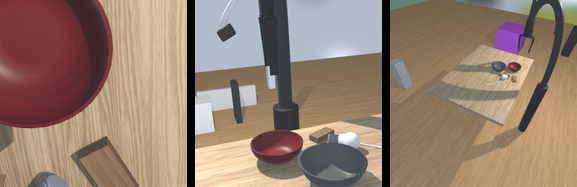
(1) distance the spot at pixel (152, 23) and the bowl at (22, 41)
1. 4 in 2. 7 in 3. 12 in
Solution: 1
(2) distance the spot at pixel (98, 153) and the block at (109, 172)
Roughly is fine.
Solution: 1 in.
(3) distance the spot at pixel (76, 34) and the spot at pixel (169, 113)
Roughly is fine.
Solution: 4 in.
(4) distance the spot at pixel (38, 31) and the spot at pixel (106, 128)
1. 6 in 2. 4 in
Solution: 2
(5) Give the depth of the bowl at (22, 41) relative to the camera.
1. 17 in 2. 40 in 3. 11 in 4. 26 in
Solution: 3
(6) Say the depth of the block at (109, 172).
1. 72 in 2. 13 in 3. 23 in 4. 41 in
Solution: 2
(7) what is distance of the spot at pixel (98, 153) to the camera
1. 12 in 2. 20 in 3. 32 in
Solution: 1
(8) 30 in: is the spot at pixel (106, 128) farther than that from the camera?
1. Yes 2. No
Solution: 2
